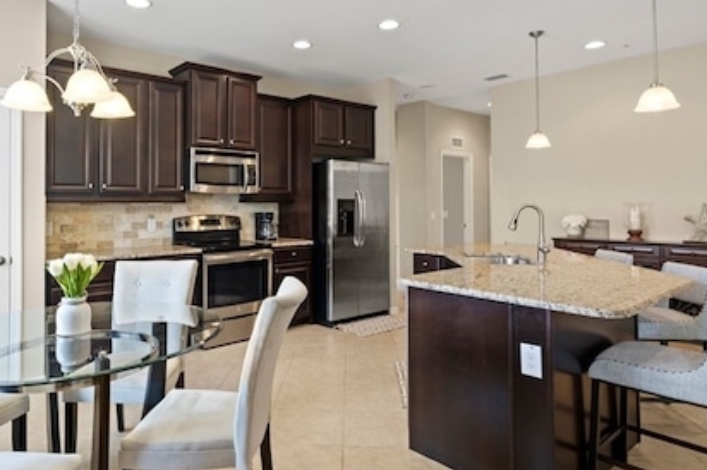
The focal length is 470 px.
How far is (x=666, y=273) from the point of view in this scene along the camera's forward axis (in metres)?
2.91

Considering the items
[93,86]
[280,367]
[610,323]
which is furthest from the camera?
[280,367]

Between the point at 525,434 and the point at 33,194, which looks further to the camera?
the point at 33,194

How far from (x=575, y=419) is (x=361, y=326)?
121 inches

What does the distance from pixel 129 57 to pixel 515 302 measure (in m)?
4.01

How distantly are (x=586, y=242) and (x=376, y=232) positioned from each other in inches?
84.6

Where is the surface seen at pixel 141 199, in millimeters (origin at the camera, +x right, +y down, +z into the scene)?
(-1926, -318, 4043)

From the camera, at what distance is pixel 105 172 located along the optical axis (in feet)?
12.4

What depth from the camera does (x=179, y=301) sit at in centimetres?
255

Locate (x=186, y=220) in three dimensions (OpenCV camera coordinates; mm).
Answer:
(-1720, -150, 4616)

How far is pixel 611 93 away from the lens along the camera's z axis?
17.5 ft

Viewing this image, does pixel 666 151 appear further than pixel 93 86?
Yes

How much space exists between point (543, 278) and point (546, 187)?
373 cm

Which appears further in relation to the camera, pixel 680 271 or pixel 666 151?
pixel 666 151

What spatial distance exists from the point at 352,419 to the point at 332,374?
75 centimetres

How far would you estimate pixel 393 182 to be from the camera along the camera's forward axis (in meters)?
5.73

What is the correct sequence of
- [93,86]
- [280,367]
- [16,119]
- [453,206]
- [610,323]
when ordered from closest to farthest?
[93,86], [610,323], [16,119], [280,367], [453,206]

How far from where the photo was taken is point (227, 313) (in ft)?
14.2

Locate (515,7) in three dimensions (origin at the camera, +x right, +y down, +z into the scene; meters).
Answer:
(1.21, -1.74, 3.67)

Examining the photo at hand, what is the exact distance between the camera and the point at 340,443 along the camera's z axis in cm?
262

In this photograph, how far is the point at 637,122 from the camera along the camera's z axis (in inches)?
205

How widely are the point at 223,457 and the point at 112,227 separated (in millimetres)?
3238

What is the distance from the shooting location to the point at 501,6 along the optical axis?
3.63 m
